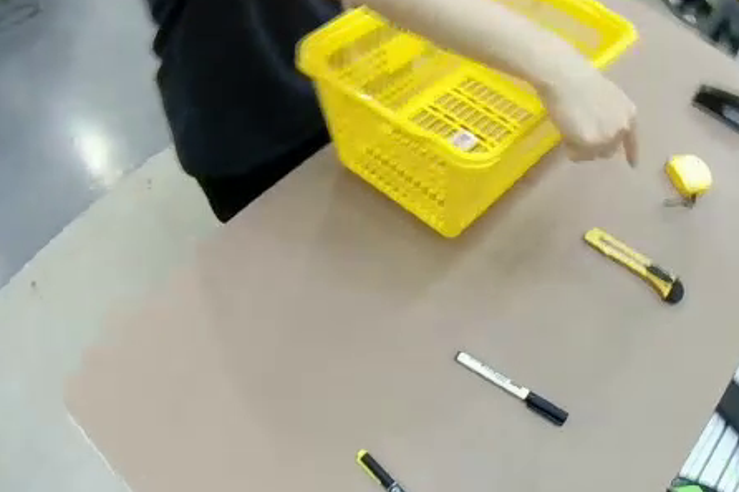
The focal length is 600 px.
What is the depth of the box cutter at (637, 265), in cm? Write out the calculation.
Physical size ≈ 14.3 cm
Edge pixels: (591, 230), (681, 298)
Size in pixels = √((681 - 591)² + (298 - 230)²) = 113 px
Depth = focal length × physical size / size in pixels = 600 × 14.3 / 113 = 75.9 cm
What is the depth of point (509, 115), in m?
0.821
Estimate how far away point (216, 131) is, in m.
0.746
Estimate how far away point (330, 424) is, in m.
0.602
